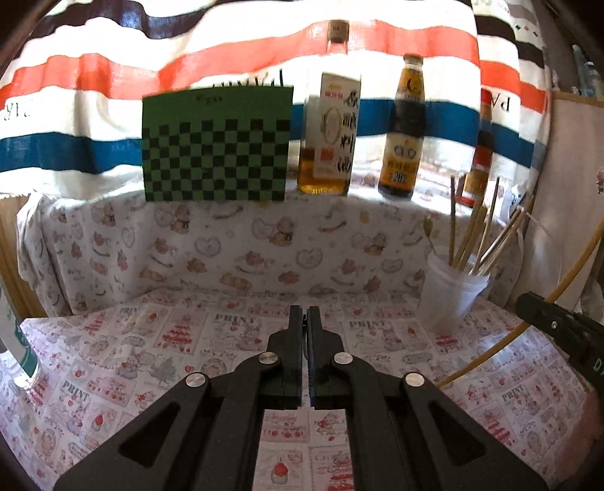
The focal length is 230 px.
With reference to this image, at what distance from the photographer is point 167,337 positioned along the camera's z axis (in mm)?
235

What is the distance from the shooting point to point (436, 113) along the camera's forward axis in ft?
0.854

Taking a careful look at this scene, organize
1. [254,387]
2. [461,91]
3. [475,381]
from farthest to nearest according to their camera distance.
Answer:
[461,91] → [475,381] → [254,387]

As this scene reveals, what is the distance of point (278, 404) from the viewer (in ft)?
0.221

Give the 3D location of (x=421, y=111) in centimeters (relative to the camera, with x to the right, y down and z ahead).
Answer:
(18.3, -21.2, 26.8)

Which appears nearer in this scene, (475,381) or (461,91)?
(475,381)

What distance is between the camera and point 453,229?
0.208 metres

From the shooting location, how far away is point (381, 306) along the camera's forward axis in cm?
33.1

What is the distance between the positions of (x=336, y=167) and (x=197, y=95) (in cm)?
19.1

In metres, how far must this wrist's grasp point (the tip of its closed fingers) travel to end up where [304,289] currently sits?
0.207

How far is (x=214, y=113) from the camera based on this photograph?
0.649 feet

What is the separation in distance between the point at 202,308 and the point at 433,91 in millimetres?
471

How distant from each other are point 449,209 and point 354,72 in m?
0.261

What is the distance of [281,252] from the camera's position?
30.2 centimetres

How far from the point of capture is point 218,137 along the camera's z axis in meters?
0.212

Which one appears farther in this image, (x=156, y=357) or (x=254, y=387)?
(x=156, y=357)

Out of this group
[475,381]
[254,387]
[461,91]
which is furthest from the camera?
[461,91]

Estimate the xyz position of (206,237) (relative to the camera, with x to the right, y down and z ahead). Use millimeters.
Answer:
(-121, -19, 280)

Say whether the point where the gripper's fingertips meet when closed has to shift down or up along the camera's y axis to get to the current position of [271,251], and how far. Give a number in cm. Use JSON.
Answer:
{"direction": "up", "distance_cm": 3.6}

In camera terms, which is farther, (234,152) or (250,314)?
(250,314)

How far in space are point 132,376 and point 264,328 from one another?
173 mm

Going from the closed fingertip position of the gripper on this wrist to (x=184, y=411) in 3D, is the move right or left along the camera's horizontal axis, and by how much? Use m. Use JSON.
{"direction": "left", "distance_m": 0.034}

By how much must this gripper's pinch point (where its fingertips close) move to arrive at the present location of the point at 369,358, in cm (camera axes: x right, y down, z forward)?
(8.0, 8.8, 10.9)

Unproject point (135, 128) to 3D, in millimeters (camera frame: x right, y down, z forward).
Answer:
(-242, -181, 240)

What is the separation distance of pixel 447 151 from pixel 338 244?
0.731 feet

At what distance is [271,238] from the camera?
0.955 ft

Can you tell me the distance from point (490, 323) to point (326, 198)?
35.1 centimetres
